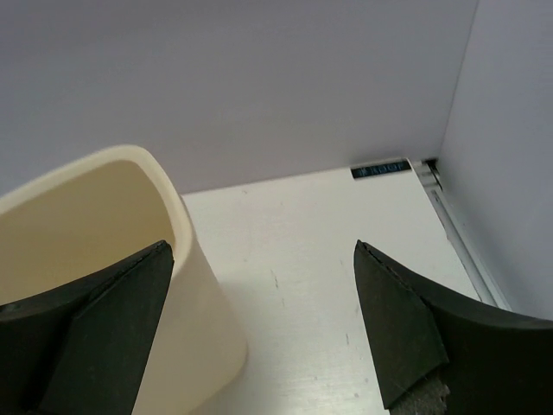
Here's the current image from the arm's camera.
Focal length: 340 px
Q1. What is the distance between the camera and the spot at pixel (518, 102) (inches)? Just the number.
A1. 16.1

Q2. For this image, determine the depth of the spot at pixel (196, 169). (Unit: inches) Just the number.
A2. 25.1

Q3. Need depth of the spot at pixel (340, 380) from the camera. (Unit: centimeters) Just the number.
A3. 41.8

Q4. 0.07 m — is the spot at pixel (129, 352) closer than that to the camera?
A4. No.

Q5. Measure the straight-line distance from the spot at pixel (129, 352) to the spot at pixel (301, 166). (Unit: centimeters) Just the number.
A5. 56.4

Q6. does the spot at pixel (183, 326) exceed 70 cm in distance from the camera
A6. No.

